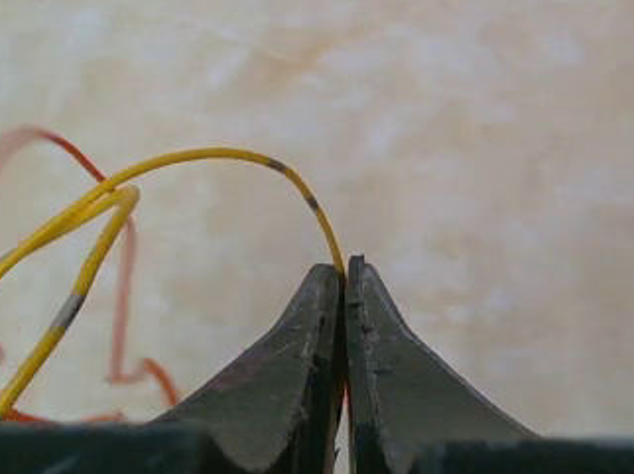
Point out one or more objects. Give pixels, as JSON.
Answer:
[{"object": "yellow cable", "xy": [156, 162]}]

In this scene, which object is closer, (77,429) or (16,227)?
(77,429)

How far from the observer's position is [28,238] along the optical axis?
1.106 ft

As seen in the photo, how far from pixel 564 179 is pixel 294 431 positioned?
0.779ft

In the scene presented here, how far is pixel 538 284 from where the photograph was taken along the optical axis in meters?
0.28

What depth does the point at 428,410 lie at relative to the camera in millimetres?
81

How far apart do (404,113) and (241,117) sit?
72 mm

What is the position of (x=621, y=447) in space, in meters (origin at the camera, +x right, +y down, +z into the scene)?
(0.013, 0.009, 0.034)

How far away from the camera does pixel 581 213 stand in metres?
0.28

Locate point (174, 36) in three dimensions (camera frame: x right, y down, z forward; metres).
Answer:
(-0.067, -0.095, 0.364)

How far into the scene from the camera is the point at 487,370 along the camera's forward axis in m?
0.27

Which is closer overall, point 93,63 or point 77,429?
point 77,429

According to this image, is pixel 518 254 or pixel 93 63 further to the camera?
pixel 93 63

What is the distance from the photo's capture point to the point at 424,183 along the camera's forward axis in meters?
0.30

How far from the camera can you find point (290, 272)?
30.6 cm

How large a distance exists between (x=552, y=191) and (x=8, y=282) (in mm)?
229

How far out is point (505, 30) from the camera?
317 mm

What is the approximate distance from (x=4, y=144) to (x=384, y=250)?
19.2cm
